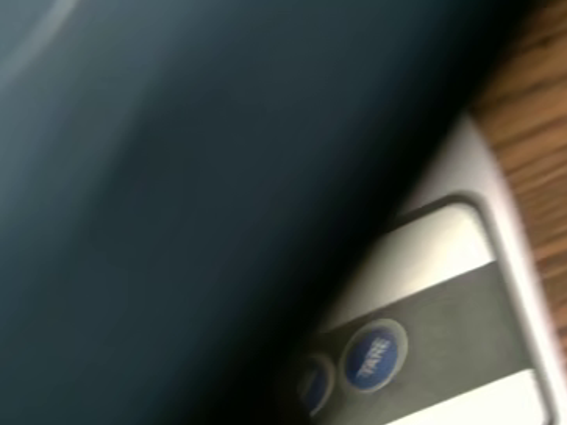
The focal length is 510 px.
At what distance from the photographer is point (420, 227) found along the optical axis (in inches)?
3.74

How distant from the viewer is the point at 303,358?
0.323 feet

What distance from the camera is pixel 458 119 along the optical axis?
95mm

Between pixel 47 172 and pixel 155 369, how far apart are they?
0.165ft

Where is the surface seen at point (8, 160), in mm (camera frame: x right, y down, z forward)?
(-62, -12, 110)

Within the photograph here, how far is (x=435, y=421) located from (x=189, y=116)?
0.08m

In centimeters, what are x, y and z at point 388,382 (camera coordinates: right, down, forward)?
(2.0, 3.3, 10.1)

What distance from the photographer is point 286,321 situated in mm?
101

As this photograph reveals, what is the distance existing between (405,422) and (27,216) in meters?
0.09

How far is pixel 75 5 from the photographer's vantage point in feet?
0.34

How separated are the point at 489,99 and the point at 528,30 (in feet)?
0.06

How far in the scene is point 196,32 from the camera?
10.5 centimetres

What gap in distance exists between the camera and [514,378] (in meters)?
0.10

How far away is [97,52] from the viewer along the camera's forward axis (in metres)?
0.11

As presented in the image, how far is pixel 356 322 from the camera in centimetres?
9.8

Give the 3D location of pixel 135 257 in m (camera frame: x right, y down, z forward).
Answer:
(-0.033, 0.010, 0.111)

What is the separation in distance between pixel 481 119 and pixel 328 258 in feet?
0.16
